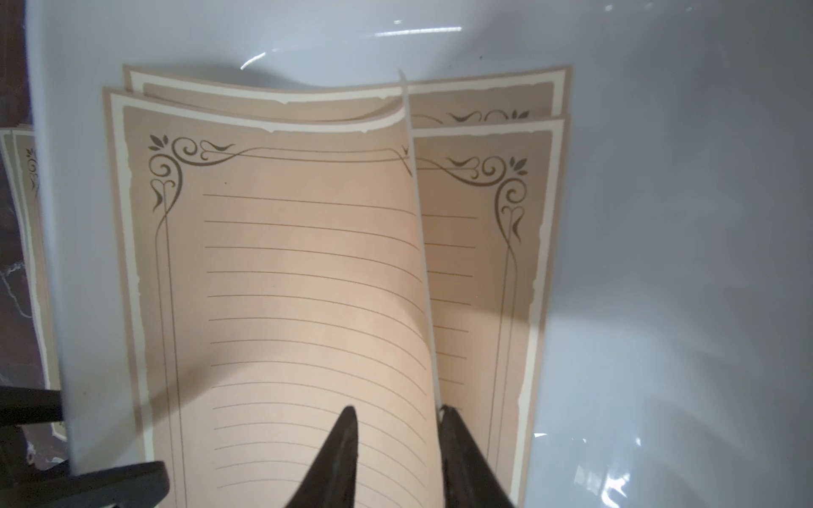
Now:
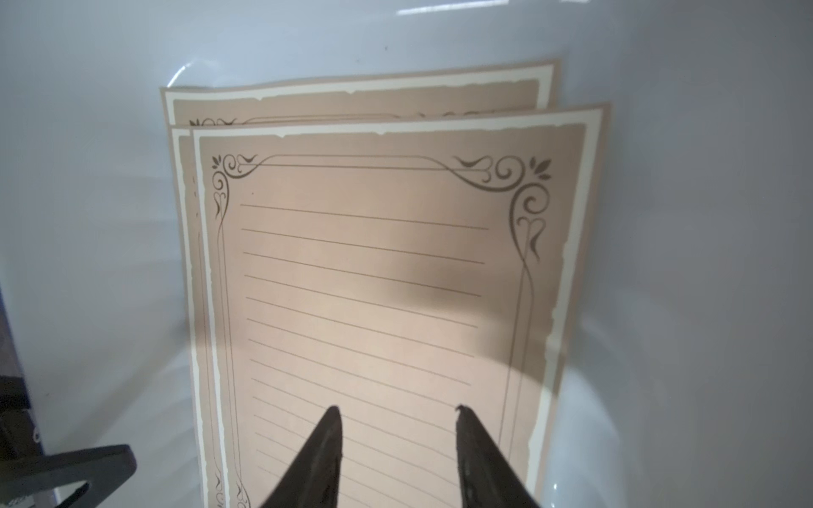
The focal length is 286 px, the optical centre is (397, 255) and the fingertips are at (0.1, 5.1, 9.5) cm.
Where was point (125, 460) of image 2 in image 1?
[159, 479]
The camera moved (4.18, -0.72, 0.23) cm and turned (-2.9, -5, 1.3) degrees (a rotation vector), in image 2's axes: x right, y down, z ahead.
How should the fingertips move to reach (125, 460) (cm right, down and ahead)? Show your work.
In image 1: (159, 479)
Lens distortion: small
Corrected for the turn = (159, 479) rotated by (2.9, 5, -1.3) degrees = (210, 448)
Parallax in x = 210 - 125 = 85 px
Pixels from centre = 210 - 397 = -187 px
Depth = (focal length * move right - pixels from centre * move ahead) / parallax = (286 * 4.18 - (-187) * 0.23) / 85 = (1195.48 - (-43.01)) / 85 = 1238.49 / 85 = 14.6 cm
Right of the camera: about -13.9 cm
Down from the camera: about 9.8 cm
Offset = (right, down, depth) - fingertips = (-13.9, 9.8, 14.6) - (0.1, 5.1, 9.5) = (-14.0, 4.7, 5.1) cm
Between the fingers? no
